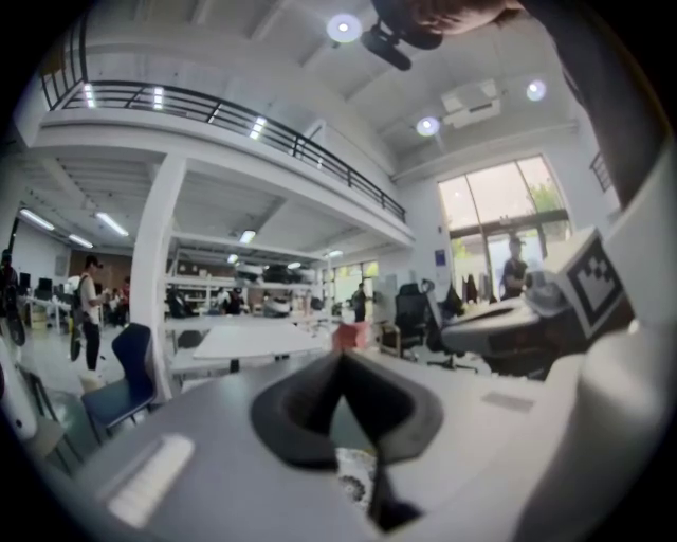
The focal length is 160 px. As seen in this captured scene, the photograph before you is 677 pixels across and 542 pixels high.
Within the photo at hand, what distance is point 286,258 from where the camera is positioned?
244.9 centimetres

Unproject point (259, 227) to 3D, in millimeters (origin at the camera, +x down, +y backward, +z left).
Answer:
(-929, -3012, 1657)

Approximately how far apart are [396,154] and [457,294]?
16.236 feet

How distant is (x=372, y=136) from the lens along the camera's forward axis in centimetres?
383.9

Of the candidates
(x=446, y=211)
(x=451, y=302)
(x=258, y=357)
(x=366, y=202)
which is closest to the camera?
(x=258, y=357)

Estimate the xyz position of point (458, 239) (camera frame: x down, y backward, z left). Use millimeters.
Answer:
(-909, -3826, -3318)

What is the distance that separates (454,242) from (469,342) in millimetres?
4969

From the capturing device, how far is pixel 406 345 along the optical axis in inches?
65.02

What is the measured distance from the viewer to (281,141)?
1989mm

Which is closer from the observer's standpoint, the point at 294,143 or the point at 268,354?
the point at 268,354

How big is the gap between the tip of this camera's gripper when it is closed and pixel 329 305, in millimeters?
2146

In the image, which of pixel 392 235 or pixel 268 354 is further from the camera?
pixel 392 235

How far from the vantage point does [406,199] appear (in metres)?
4.77

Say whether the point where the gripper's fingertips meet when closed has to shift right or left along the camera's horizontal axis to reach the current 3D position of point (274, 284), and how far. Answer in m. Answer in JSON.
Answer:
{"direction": "left", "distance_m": 0.737}

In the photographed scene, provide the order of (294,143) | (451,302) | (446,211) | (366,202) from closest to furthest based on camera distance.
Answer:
(294,143) < (366,202) < (451,302) < (446,211)

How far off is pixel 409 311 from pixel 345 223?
7.786ft

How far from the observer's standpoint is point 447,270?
149.28 inches

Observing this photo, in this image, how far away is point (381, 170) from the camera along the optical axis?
435.1 cm

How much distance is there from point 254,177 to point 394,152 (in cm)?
520.8

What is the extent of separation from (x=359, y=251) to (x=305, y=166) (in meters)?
4.25

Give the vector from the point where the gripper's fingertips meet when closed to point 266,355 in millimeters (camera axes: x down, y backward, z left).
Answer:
(357, -582, 373)

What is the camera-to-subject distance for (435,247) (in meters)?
4.07

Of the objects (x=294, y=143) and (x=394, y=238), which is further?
(x=394, y=238)

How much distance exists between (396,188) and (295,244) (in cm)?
383.0

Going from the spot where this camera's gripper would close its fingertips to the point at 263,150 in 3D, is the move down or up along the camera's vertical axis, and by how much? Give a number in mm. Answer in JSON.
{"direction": "up", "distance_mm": 1458}

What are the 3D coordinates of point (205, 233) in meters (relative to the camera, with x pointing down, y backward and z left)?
(-0.943, -3.144, 3.269)

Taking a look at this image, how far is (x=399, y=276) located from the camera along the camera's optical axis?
442.2 cm
